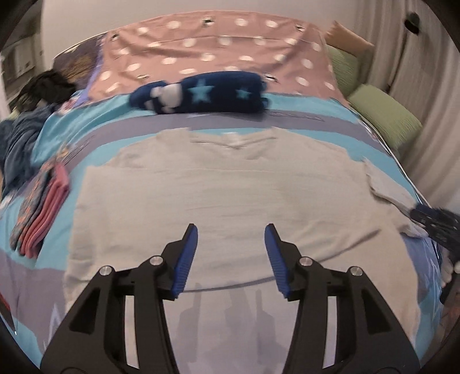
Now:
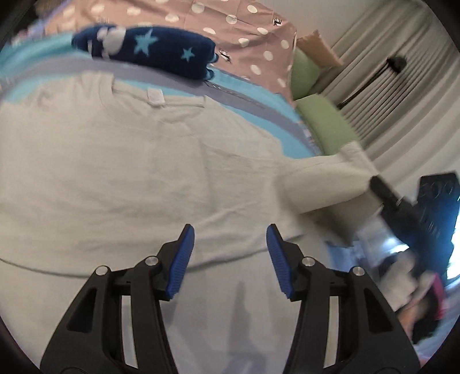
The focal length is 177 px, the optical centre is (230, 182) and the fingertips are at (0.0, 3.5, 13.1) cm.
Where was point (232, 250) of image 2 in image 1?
[323, 252]
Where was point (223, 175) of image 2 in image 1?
[306, 193]
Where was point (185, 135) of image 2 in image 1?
[267, 167]
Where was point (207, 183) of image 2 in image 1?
[294, 202]
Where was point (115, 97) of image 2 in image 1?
[197, 147]
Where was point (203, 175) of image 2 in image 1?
[290, 197]
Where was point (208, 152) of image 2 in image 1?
[289, 176]
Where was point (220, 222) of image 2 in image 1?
[312, 231]
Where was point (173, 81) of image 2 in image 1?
[240, 120]
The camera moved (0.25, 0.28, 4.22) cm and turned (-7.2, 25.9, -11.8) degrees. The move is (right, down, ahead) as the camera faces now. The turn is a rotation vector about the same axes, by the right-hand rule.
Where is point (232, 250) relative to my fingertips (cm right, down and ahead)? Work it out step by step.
Same point in image 1: (323, 252)
Lens distortion: too large to triangulate
Estimated depth ~ 15.3 cm
Right of the camera ~ 0.2 cm
Down from the camera ~ 6.2 cm
Offset = (right, down, depth) - fingertips = (0.2, 6.2, 15.3) - (0.0, 3.5, 13.1) = (0.2, 2.7, 2.2) cm
Between the fingers? no
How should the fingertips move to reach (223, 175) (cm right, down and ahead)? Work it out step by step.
Same point in image 1: (306, 193)
Lens distortion: small
With the camera's turn undone = (306, 193) rotated by (7.2, -25.9, 11.8) degrees = (221, 177)
Disparity in x = 221 - 223 = -2 px, too small to triangulate
Estimated depth ~ 19.7 cm
Right of the camera = (x - centre x) * depth / focal length = (223 - 230) * 19.7 / 177 = -0.8 cm
Down from the camera = (y - centre y) * depth / focal length = (175 - 182) * 19.7 / 177 = -0.8 cm
Offset = (right, down, depth) - fingertips = (-0.8, -0.8, 19.7) - (0.0, 3.5, 13.1) = (-0.8, -4.3, 6.6) cm
Between the fingers? no
